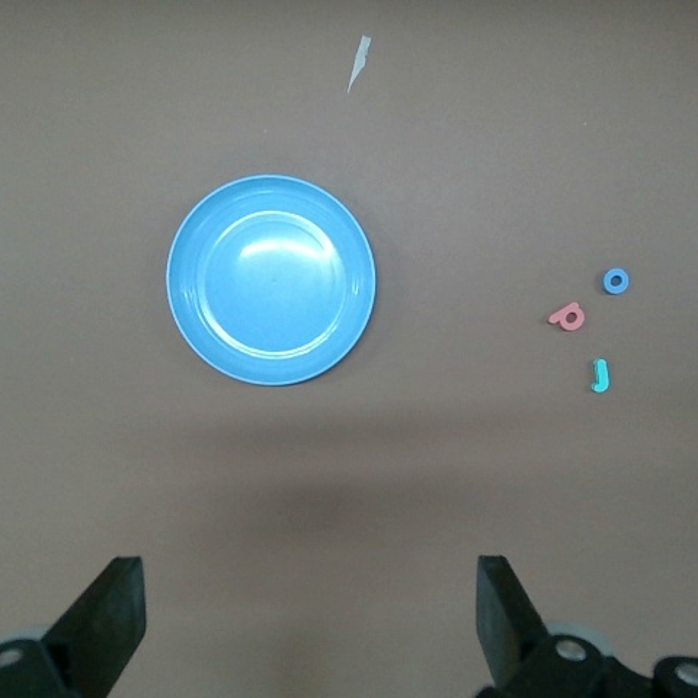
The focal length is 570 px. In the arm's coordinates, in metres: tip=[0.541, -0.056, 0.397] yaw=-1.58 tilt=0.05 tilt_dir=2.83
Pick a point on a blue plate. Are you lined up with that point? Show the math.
Blue plate: at (271, 258)
Where the gripper would land: (343, 362)
Gap right in the image ≈ -0.068 m
Gap up in the image ≈ 0.104 m
Image right, in the arm's axes = (cos(yaw), sin(yaw)) = (cos(-1.58), sin(-1.58)) = (-0.009, -1.000)
Image up, in the arm's axes = (-sin(yaw), cos(yaw)) = (1.000, -0.009)
Move = gap right × image right + gap up × image up = -0.068 × (-0.009, -1.000) + 0.104 × (1.000, -0.009) = (0.105, 0.067) m
Goal = tip + move = (0.541, -0.056) + (0.105, 0.067) = (0.646, 0.011) m
Distance to move = √(0.105² + 0.067²) = 0.125 m
Lined up (within 0.02 m)? 0.125 ≥ 0.02, so no
